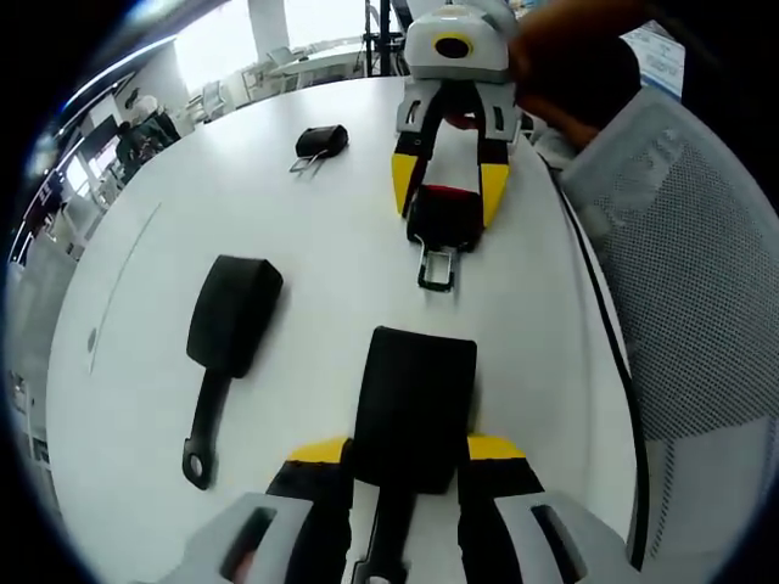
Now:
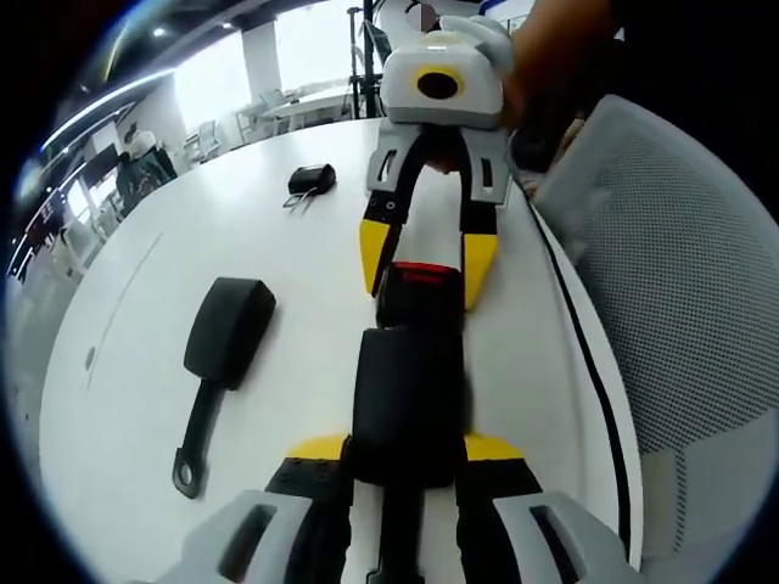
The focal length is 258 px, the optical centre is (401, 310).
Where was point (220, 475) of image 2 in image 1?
[230, 465]
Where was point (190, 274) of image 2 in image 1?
[191, 246]
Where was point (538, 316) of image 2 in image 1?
[559, 311]
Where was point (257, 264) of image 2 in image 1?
[262, 236]
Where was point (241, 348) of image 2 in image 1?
[247, 333]
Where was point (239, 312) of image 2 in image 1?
[243, 295]
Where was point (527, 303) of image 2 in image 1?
[549, 295]
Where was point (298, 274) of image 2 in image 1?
[307, 248]
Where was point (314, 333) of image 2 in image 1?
[324, 317]
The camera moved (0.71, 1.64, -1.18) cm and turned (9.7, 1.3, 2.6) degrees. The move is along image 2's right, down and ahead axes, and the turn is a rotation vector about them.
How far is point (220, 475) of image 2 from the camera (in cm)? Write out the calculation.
Match in image 1: (230, 465)
Lens distortion: too large to triangulate
Depth: about 10.2 cm
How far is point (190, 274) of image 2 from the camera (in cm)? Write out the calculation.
Match in image 1: (191, 246)
Lens distortion: too large to triangulate
Depth: about 20.2 cm
